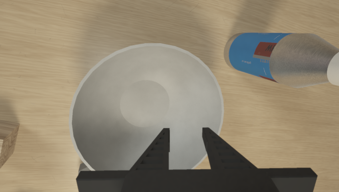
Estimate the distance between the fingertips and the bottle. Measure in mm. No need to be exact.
approx. 128 mm

